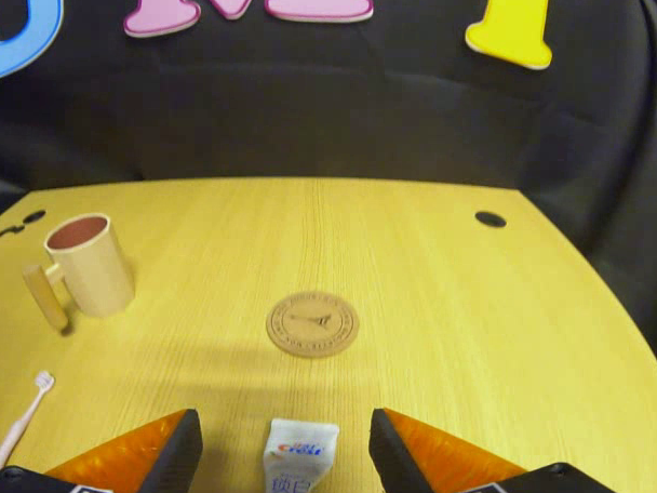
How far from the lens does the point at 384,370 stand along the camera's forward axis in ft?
0.970

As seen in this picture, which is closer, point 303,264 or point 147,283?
point 147,283

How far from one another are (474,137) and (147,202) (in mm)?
596

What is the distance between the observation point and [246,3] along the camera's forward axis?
37.0 centimetres

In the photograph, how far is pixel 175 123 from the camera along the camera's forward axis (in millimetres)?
522

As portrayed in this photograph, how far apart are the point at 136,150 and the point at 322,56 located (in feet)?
1.256

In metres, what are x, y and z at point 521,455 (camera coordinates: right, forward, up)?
(0.170, 0.205, -0.189)

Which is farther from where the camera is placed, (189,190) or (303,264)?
(189,190)

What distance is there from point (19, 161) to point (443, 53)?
33.69 inches

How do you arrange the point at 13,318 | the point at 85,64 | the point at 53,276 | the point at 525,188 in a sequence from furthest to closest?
1. the point at 525,188
2. the point at 85,64
3. the point at 13,318
4. the point at 53,276

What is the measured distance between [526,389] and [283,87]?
0.551 metres

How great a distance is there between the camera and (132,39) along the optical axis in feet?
1.258

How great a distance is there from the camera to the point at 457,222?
0.526 meters

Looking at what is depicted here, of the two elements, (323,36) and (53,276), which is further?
(323,36)

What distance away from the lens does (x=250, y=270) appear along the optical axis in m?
0.411

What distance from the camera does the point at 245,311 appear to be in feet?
1.150

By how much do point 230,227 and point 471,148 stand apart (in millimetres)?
456

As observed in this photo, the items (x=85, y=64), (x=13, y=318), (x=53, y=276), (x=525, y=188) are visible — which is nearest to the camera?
(x=53, y=276)

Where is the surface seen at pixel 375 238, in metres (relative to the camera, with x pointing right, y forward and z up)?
(0.066, 0.483, 0.013)

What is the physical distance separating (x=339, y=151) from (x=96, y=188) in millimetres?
501

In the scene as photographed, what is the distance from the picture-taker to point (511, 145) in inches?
22.59

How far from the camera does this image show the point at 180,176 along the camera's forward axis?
61.3 centimetres

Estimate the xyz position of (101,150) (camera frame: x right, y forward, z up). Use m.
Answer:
(-0.428, 0.541, 0.219)
